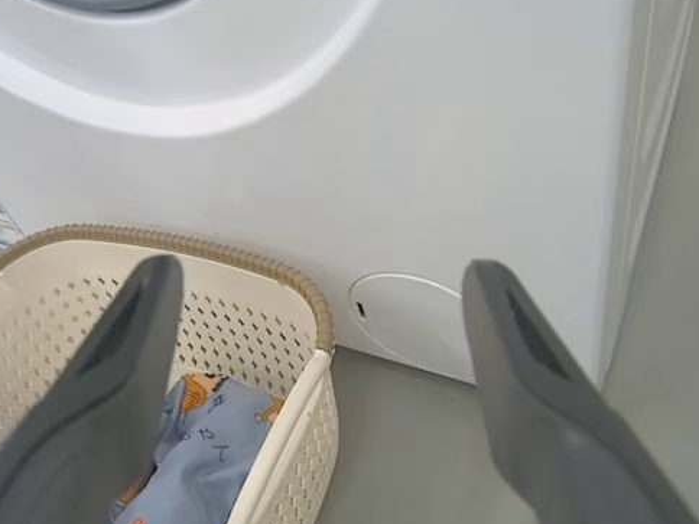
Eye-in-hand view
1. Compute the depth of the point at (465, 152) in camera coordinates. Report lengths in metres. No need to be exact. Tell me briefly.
0.34 m.
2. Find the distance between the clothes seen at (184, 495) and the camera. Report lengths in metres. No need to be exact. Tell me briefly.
0.40 m or so.
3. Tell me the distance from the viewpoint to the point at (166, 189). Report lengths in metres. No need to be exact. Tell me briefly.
That's 0.48 m.
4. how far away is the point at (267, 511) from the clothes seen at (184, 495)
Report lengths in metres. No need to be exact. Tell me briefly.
roughly 0.07 m
